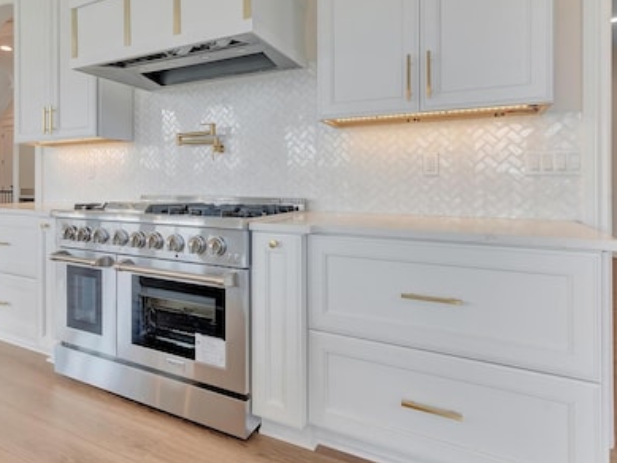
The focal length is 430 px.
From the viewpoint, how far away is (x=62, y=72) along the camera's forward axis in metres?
2.58

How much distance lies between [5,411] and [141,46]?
186 cm

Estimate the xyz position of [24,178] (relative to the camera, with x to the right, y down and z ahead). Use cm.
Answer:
(-607, -114, 838)

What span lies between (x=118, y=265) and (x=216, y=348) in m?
0.66

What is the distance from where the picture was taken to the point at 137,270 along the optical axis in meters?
2.01

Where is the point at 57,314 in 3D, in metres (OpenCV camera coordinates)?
(-1.42, 0.46, 2.30)

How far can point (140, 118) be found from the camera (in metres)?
2.80

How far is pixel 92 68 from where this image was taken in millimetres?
2146

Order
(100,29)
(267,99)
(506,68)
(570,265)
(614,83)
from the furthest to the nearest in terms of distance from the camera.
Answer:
(614,83) > (267,99) > (100,29) > (506,68) > (570,265)

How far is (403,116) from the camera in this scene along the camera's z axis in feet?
6.51

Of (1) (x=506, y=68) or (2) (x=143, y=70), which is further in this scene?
(2) (x=143, y=70)

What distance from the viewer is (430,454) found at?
1636mm

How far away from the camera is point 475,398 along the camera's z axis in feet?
5.13

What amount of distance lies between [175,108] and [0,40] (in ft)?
14.9

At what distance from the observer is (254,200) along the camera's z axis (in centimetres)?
248

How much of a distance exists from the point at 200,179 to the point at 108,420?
142 centimetres

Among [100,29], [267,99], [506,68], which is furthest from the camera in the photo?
[267,99]

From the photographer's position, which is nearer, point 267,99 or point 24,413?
point 24,413

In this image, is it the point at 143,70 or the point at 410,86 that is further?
the point at 143,70

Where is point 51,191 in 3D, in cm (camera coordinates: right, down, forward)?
(-206, -33, 318)

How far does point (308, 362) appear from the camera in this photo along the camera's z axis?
1.78m

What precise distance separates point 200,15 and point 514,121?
59.0 inches

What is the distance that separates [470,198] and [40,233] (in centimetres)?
243
